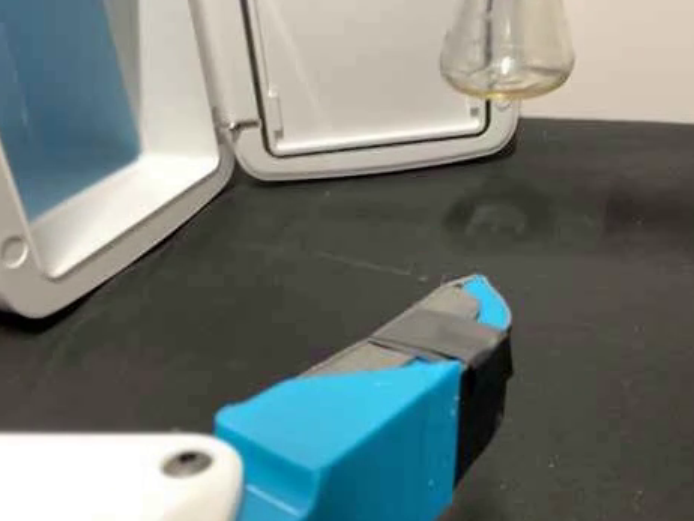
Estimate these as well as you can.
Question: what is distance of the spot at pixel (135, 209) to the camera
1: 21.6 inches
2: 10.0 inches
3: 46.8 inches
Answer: 1: 21.6 inches

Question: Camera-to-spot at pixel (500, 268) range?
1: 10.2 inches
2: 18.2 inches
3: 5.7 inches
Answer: 2: 18.2 inches

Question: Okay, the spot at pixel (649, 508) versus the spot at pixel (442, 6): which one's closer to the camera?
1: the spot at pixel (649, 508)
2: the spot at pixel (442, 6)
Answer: 1: the spot at pixel (649, 508)

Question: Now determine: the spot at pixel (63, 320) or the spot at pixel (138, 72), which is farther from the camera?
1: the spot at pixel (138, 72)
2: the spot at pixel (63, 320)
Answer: 1: the spot at pixel (138, 72)

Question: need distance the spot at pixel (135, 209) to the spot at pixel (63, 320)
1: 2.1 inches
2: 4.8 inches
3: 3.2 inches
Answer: 2: 4.8 inches

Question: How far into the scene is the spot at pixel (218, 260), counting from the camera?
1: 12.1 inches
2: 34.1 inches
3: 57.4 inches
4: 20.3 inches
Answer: 4: 20.3 inches

